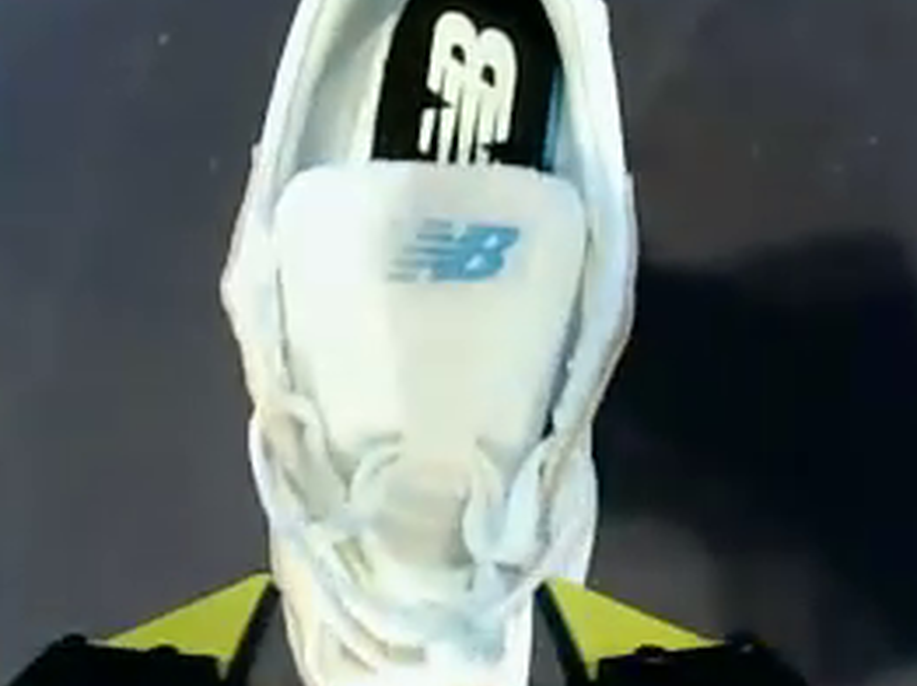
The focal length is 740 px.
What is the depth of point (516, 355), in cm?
17.0
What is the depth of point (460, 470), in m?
0.175
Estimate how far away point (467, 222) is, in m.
0.167
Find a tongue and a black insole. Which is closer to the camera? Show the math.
Tongue: at (428, 281), depth ~ 16.9 cm
Black insole: at (467, 99), depth ~ 21.0 cm
Compare the depths: 16.9 < 21.0
Answer: tongue
